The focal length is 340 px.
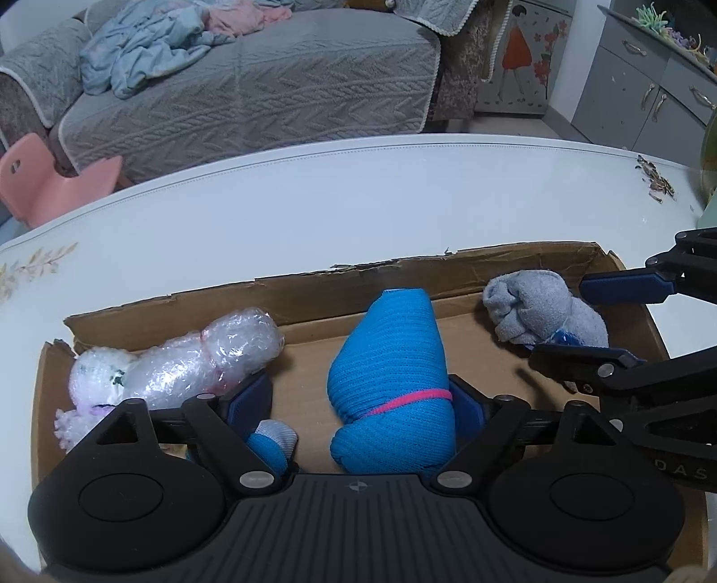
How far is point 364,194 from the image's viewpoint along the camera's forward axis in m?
0.24

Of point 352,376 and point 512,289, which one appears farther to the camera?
point 512,289

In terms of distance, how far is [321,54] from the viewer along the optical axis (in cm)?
68.9

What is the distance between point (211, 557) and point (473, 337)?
0.526 ft

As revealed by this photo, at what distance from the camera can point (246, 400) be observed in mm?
116

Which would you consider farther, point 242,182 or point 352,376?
point 242,182

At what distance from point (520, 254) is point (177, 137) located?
942 millimetres

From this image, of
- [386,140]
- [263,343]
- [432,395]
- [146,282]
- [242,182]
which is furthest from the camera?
[386,140]

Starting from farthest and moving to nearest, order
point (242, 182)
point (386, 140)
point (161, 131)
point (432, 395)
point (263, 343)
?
point (161, 131), point (386, 140), point (242, 182), point (263, 343), point (432, 395)

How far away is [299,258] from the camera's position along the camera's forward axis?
20.6 cm

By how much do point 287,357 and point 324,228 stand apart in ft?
0.31

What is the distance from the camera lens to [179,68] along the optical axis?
0.63 meters

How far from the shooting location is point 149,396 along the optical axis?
117 mm

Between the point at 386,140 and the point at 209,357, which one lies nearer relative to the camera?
the point at 209,357

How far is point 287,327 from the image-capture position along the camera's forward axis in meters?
0.16

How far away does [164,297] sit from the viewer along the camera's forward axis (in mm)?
136

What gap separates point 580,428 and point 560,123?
1586 millimetres

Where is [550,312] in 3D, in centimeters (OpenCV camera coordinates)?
(9.0, 0.4, 13.8)

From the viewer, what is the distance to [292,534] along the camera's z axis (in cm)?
4.4

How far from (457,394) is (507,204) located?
182 millimetres

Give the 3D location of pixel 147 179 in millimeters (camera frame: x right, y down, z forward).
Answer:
(-632, -377, 811)

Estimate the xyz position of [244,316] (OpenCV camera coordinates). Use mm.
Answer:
(-49, 5, 141)

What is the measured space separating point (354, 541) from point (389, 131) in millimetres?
1066
